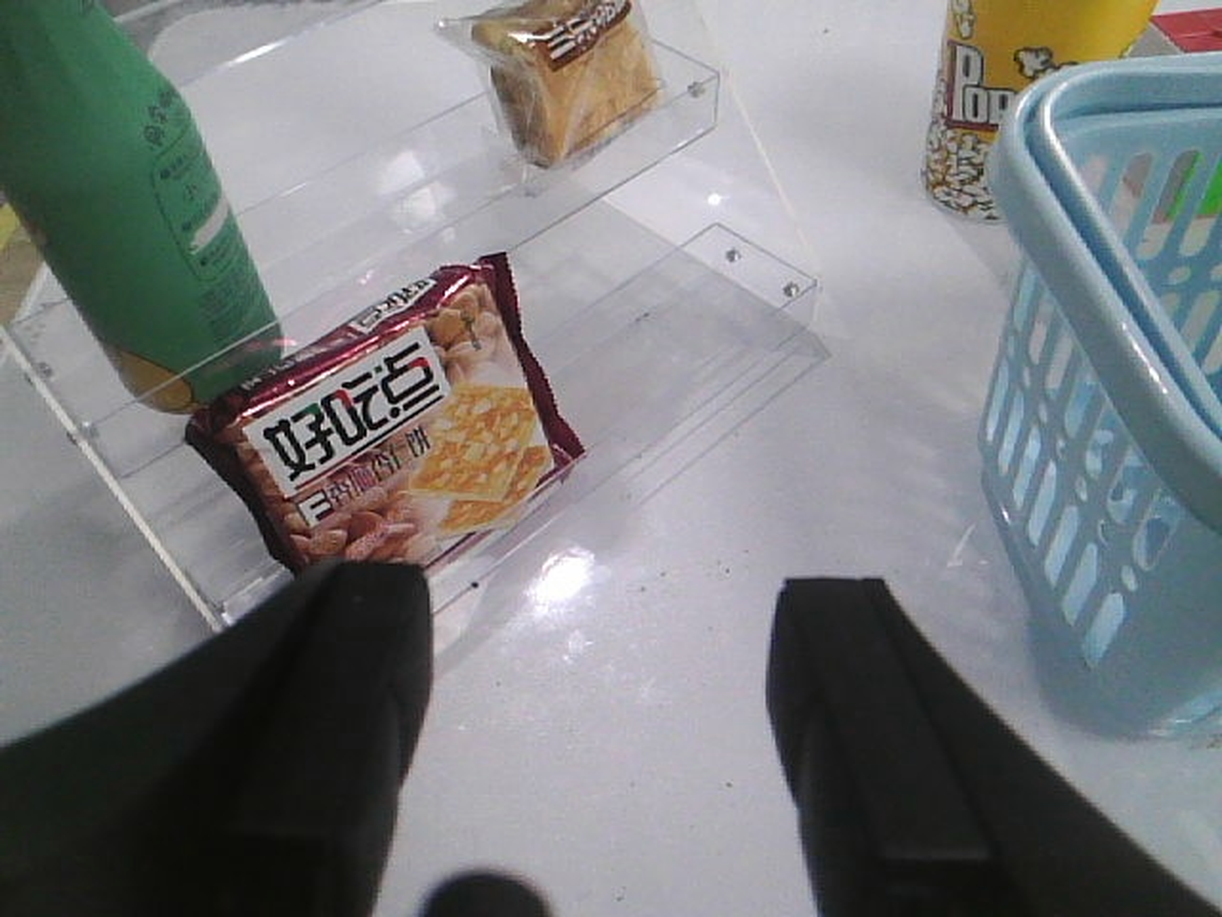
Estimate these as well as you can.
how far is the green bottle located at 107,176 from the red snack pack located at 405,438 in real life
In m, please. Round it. about 0.14 m
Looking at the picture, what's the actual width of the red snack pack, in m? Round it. about 0.14 m
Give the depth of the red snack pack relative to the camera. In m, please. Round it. about 0.39 m
